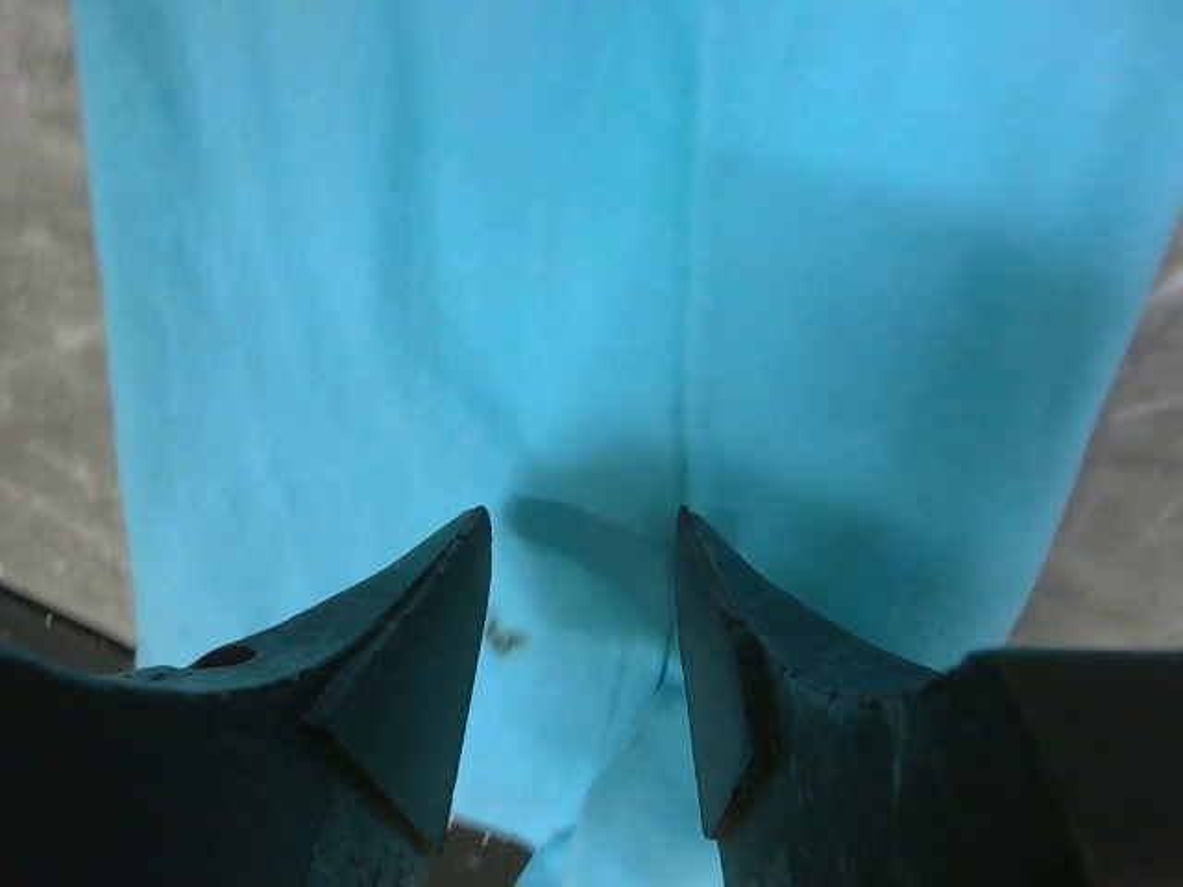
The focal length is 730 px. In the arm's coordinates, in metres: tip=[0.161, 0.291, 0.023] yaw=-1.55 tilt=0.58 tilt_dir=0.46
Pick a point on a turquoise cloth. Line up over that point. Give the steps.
Turquoise cloth: at (795, 268)
Where the gripper would land: (594, 509)
Offset right in the picture: about 0.038 m
Offset up in the picture: about 0.052 m
Picture right, in the arm's axes = (cos(yaw), sin(yaw)) = (cos(-1.55), sin(-1.55)) = (0.021, -1.000)
Picture up, in the arm's axes = (-sin(yaw), cos(yaw)) = (1.000, 0.021)
Move = offset right * picture right + offset up * picture up = 0.038 * (0.021, -1.000) + 0.052 * (1.000, 0.021) = (0.053, -0.037) m
Goal = tip + move = (0.161, 0.291) + (0.053, -0.037) = (0.214, 0.254) m
Distance to move = sqrt(0.053^2 + (-0.037)^2) = 0.065 m
Lined up before moving (within 0.02 m)? 0.065 >= 0.02, so no
